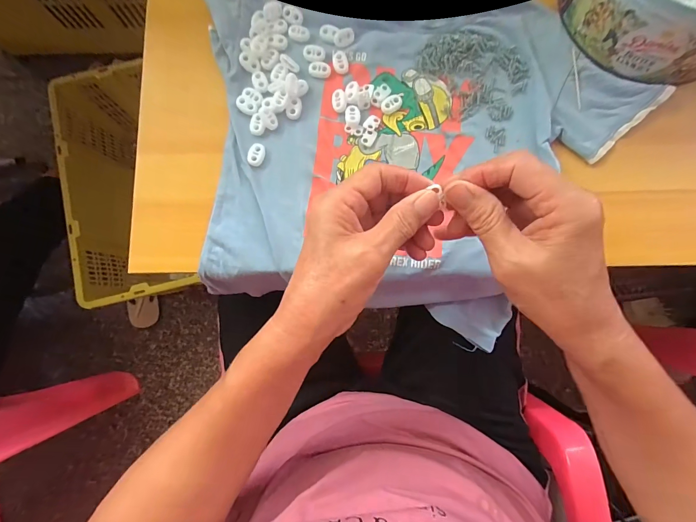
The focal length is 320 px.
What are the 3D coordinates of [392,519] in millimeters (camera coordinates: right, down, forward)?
(29, 169, 211)

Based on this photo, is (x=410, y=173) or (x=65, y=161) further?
(x=65, y=161)

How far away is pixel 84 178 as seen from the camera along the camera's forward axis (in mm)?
650

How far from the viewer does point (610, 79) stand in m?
0.324

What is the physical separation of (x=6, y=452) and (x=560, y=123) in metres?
0.900

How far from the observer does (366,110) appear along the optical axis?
12.80 inches

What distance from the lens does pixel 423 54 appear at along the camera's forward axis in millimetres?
331

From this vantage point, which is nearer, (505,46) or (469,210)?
(469,210)

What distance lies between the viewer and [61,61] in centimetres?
99.7

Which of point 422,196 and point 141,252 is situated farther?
point 141,252

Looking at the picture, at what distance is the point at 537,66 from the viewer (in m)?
0.325

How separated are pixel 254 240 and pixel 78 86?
0.691 metres

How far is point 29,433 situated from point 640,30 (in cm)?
100.4

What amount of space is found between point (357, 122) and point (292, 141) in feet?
0.222

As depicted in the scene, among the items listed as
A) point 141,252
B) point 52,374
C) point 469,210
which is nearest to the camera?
point 469,210

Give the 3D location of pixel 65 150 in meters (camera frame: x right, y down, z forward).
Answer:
(-0.550, -0.215, 0.627)

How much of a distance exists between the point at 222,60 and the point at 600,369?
41.0 cm

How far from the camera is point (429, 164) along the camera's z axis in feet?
1.052

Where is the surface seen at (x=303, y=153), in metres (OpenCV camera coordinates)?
(-0.045, -0.107, 0.324)

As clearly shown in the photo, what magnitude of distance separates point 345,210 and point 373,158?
0.467 ft

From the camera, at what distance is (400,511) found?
0.716 feet

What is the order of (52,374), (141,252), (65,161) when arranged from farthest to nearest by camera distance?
(52,374) > (65,161) > (141,252)

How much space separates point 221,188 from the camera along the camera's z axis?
318 millimetres
